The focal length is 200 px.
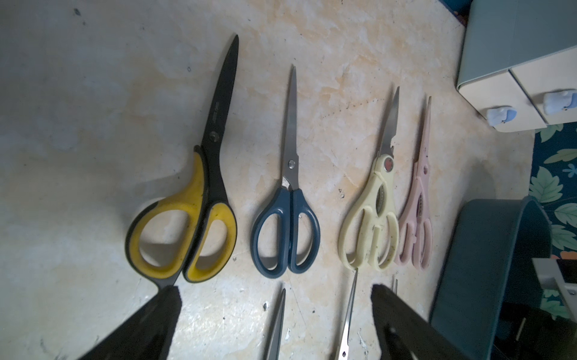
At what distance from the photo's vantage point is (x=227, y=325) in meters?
0.16

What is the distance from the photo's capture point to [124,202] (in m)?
0.13

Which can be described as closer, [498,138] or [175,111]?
[175,111]

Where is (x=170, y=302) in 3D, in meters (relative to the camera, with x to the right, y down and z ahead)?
(-0.046, 0.048, 0.085)

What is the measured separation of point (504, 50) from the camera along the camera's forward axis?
253 millimetres

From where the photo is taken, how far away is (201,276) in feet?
0.46

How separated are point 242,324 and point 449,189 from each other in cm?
33.3

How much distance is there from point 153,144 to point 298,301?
17.4 centimetres

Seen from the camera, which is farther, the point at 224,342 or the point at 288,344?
the point at 288,344

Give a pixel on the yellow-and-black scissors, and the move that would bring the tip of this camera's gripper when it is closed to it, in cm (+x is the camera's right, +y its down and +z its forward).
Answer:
(199, 193), offset (-5.4, -4.3, 4.1)

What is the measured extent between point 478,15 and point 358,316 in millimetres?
421

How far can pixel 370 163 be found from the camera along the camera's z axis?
0.738ft

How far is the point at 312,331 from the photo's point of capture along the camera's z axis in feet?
0.65

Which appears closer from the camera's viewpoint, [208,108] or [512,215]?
[208,108]

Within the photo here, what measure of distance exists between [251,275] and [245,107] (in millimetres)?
130

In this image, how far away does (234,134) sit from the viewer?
6.20 inches

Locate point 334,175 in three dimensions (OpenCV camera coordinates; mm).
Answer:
(56, -5, 203)

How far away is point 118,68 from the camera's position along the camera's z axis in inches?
4.91
